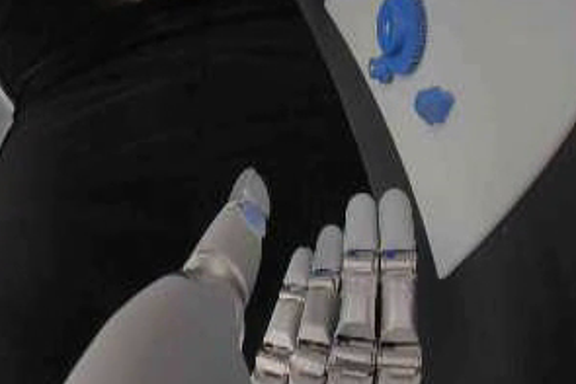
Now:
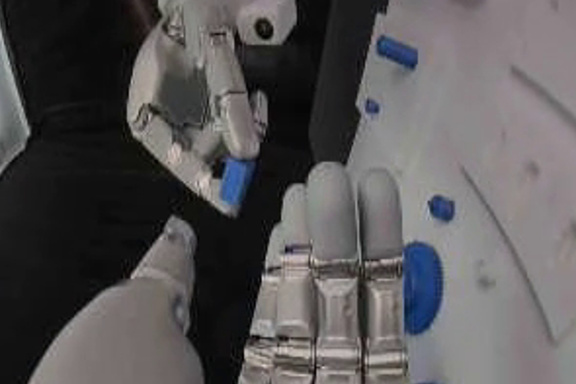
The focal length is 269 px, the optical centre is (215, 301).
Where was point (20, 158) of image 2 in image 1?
[11, 132]
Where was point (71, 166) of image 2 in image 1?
[63, 115]
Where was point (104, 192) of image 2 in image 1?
[101, 122]
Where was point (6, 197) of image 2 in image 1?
[9, 171]
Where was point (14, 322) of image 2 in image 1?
[46, 272]
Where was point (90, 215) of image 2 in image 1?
[93, 148]
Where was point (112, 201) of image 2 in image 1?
[111, 128]
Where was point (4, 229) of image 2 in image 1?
[15, 198]
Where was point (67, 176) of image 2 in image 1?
[61, 125]
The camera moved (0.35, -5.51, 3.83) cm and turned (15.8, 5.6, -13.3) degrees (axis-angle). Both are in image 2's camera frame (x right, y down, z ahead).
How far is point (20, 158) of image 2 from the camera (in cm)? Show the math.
In image 1: (11, 132)
Lens distortion: too large to triangulate
Estimated depth ~ 117.2 cm
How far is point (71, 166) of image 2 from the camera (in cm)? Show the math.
In image 1: (63, 115)
Lens distortion: too large to triangulate
Estimated depth ~ 105.1 cm
